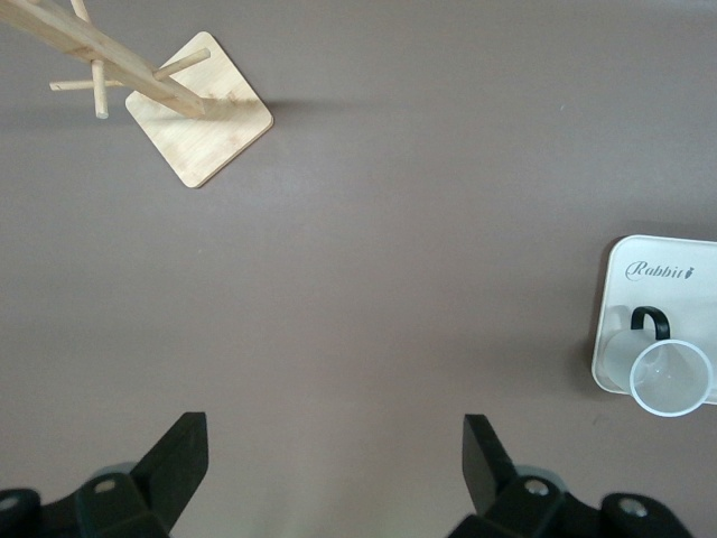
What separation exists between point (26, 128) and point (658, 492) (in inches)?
42.20

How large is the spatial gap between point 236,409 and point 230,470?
10.0cm

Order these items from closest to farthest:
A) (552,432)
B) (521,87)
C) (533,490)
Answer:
(533,490) → (521,87) → (552,432)

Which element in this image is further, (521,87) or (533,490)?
(521,87)

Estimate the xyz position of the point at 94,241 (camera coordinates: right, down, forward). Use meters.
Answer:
(-0.404, -0.049, 0.651)

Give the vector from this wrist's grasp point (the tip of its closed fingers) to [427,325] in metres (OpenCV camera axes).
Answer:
(0.104, 0.012, 0.461)

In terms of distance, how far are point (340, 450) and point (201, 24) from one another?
25.56 inches

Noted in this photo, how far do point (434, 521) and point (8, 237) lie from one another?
784 mm

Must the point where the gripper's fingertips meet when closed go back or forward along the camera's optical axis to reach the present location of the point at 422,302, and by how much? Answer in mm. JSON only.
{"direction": "forward", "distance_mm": 458}

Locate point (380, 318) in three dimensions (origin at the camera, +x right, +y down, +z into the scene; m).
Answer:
(0.026, 0.065, 0.630)

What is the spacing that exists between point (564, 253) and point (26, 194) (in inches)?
31.35

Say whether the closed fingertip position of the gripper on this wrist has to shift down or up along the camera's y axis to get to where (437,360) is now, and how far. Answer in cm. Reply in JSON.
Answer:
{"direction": "down", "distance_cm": 6.3}

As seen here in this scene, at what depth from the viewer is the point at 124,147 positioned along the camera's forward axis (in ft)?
2.076

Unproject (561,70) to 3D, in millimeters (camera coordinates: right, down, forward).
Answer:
(267, -272, 575)

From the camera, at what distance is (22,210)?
2.148ft

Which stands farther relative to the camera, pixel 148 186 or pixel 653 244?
pixel 148 186

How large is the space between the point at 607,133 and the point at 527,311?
262 millimetres

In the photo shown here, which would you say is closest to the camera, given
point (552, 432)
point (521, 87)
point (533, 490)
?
point (533, 490)

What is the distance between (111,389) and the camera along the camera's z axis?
675mm

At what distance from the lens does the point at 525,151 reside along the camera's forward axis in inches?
23.22

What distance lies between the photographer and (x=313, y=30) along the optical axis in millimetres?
594

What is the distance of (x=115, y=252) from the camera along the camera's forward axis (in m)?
0.651

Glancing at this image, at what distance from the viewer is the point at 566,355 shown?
2.016 feet

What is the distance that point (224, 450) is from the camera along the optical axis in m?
0.671

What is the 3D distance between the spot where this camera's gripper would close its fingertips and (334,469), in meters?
0.550

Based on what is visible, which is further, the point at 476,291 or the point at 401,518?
the point at 401,518

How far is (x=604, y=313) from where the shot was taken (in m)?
0.601
